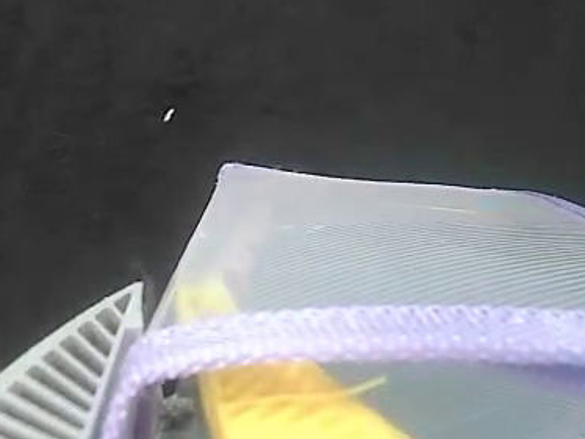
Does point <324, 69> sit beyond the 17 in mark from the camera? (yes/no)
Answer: No.
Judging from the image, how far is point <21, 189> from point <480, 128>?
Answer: 7.6 in.
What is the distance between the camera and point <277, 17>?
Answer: 11.7 in.
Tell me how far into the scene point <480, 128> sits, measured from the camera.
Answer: 12.4 in.
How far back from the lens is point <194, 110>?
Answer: 11.3 in.
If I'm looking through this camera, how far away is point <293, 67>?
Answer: 11.7 in.
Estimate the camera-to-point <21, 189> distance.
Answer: 10.5 in.
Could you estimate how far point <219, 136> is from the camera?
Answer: 11.3 in.
